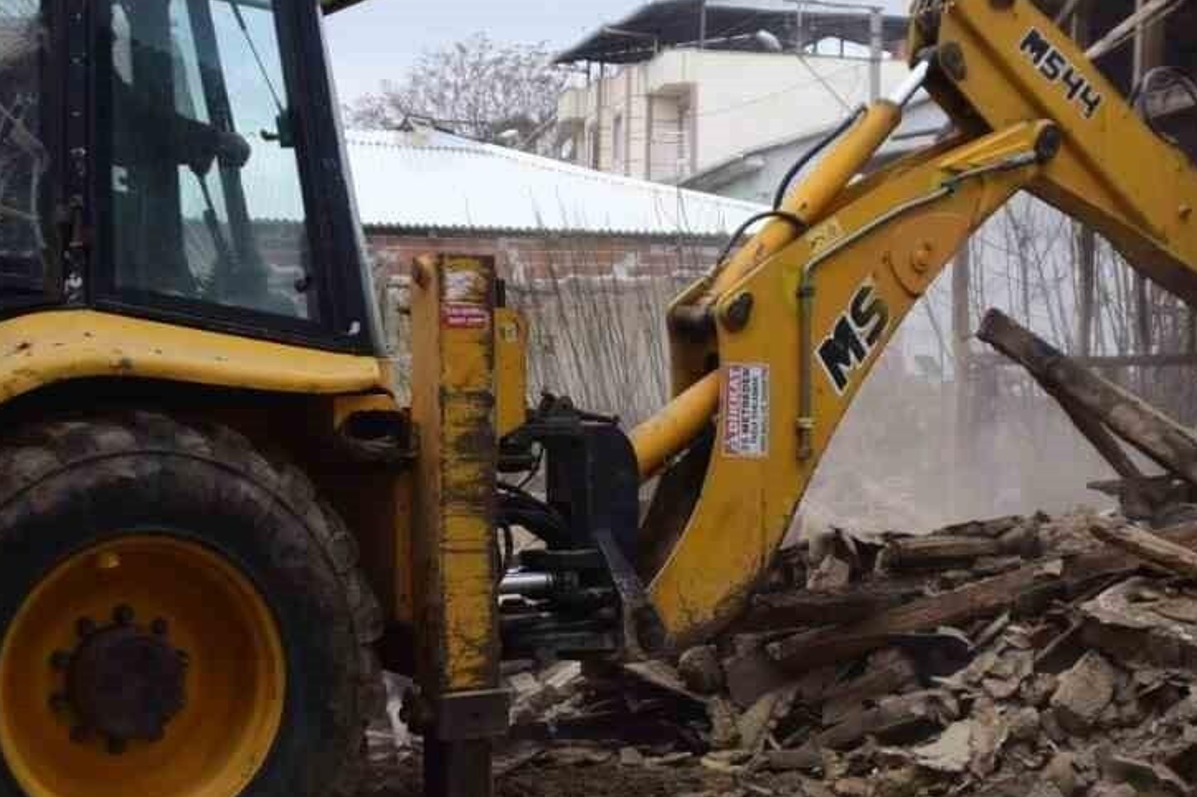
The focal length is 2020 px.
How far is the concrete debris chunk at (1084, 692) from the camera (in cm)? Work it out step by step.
Endpoints: (1054, 720), (1115, 667)
True span ≈ 26.4 cm
Span in the image = √((1115 - 1054)² + (720 - 667)²) = 81 px
Distance = focal length × true span / span in the image = 2020 × 26.4 / 81 = 658.4 cm
